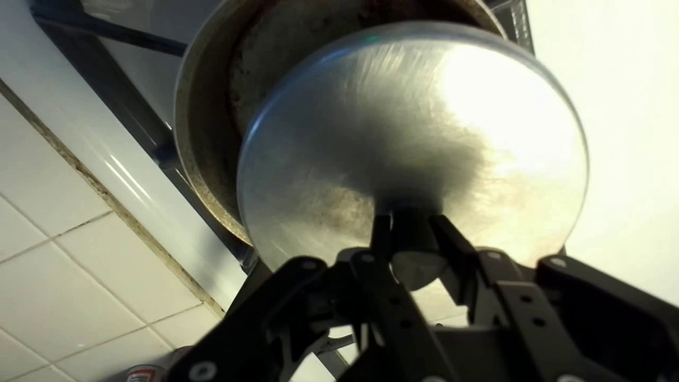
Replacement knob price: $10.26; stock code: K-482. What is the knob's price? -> The replacement knob costs $10.26.
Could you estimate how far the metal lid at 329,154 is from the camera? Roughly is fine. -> 15 centimetres.
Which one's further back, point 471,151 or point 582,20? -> Point 582,20.
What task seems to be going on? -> Moving a lid on or off a pot.
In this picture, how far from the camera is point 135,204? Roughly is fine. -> 29 centimetres.
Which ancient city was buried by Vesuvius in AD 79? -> Pompeii was buried when Vesuvius erupted in AD 79.
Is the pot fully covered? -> No, part of it is open.
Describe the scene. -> A black robotic gripper holds a shiny round metal lid by its knob, partly over a worn metal pot. The pot sits on a dark grate on a white stove. White wall tiles are visible at the lower left.
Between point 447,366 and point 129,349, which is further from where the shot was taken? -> Point 129,349.
